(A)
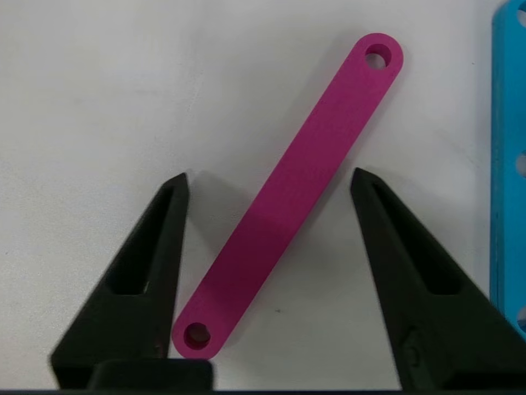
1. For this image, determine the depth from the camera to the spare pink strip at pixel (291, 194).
11.8 cm
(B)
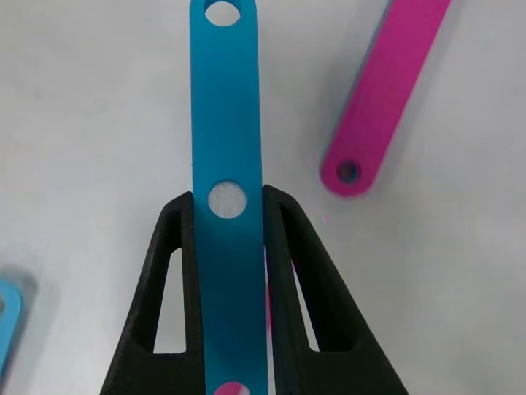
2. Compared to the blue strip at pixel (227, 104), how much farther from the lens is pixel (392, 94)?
5.7 cm
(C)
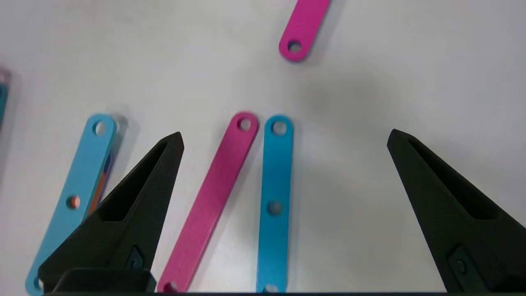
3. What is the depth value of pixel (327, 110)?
17.7 cm
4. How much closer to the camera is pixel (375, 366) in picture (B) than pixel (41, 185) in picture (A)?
4.0 cm
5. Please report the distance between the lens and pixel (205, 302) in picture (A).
11.6 cm
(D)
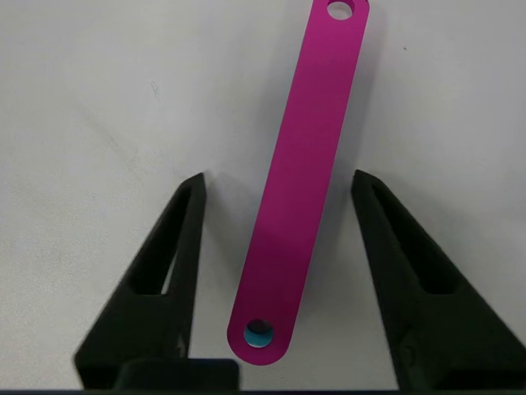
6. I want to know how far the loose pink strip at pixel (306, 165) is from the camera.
11.8 cm
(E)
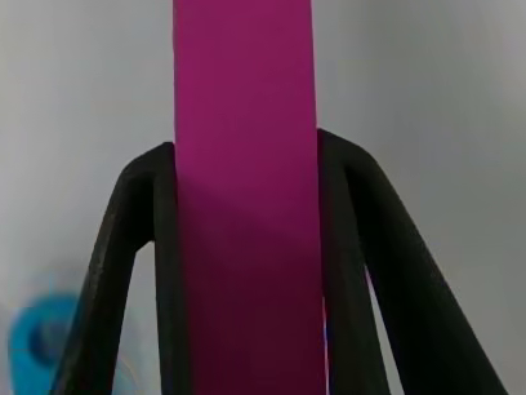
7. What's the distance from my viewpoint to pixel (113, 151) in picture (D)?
13.2 cm
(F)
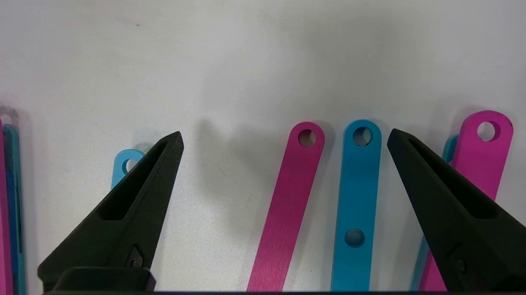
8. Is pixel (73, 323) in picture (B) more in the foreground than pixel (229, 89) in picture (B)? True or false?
false
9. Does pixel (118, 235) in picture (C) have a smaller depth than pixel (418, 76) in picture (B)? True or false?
true
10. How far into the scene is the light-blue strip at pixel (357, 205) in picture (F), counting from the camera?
13.2 cm
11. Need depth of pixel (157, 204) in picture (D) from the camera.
12.9 cm
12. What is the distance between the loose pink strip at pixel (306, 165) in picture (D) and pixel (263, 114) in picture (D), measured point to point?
2.9 cm
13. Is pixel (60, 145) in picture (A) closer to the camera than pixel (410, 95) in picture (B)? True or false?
true
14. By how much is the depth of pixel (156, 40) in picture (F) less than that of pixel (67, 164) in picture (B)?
2.5 cm
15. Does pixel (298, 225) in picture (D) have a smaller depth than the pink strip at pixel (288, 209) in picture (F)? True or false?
true
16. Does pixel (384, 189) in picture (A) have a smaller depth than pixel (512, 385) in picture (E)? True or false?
true
